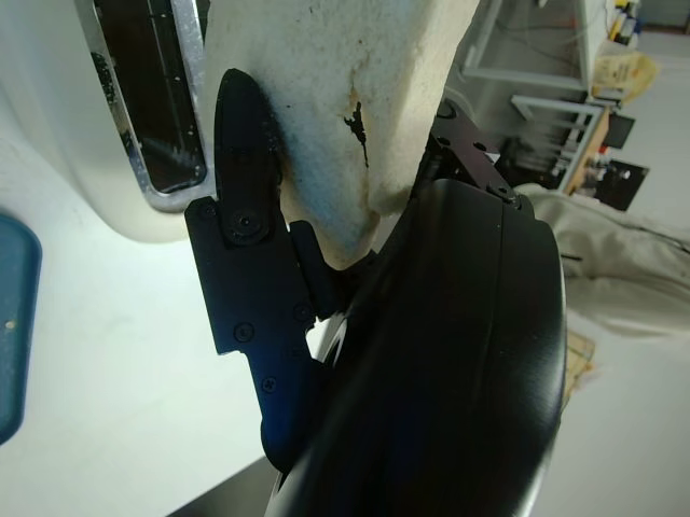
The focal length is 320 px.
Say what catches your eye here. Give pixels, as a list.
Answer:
- bread (325, 98)

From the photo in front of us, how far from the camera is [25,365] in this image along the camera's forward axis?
0.312m

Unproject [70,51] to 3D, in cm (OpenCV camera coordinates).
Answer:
(-11.7, -9.0, 14.0)

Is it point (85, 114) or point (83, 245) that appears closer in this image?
point (85, 114)

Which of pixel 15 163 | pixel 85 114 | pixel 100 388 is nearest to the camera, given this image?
pixel 85 114

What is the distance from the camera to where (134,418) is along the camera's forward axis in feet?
1.453

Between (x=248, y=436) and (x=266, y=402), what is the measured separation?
28.22 inches

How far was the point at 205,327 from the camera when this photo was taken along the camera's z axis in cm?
47.1

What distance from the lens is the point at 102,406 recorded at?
0.399 meters

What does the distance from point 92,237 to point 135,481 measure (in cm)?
41.2

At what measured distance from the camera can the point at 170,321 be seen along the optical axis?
42.2cm

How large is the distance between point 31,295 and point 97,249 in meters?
0.067

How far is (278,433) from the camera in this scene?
2.64 inches

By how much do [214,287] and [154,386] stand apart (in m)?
0.468

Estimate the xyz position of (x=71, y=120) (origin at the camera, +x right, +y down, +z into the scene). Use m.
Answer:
(-0.126, -0.064, 0.154)

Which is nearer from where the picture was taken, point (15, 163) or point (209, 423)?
point (15, 163)

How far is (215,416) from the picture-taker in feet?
1.864

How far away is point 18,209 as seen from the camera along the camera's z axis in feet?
0.885
